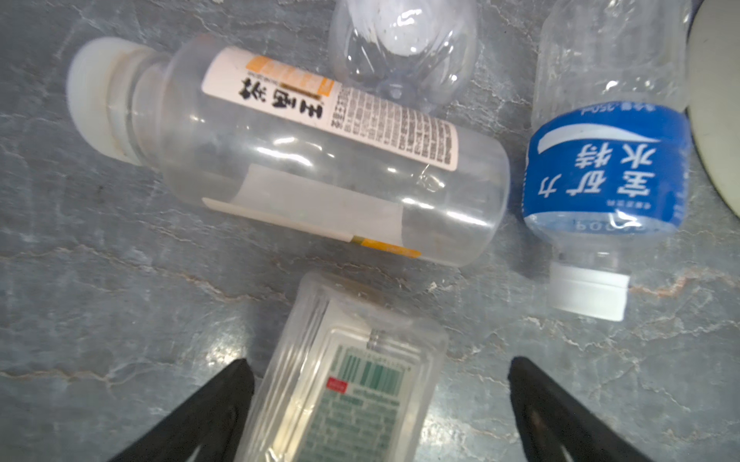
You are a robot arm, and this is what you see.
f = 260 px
(1) The flat green-labelled bottle at (352, 384) stays where it is. Does the orange-labelled bottle at (305, 160) need to move up or down in the image to get there?
Solution: down
(2) Please indicate whether the robot's gripper is to the left or right of the orange-labelled bottle at (305, 160) in the image.
Solution: right
